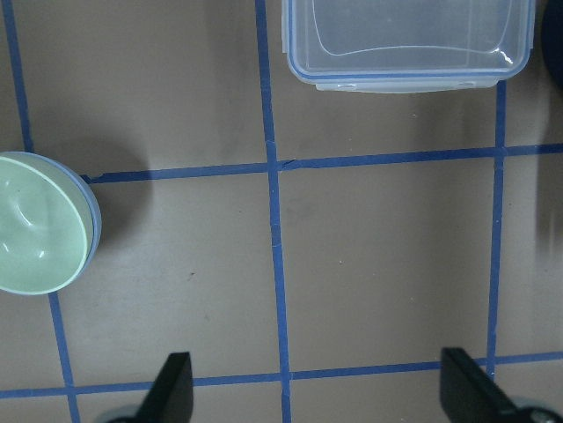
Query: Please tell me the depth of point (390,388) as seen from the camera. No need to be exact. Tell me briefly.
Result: Depth: 47 cm.
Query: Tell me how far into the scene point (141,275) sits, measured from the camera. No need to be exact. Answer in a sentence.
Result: I'd estimate 44 cm.
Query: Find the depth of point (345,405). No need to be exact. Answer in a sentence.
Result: It's about 48 cm away.
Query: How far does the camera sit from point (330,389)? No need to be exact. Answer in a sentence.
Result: Its depth is about 47 cm.
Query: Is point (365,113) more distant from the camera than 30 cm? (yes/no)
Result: Yes.
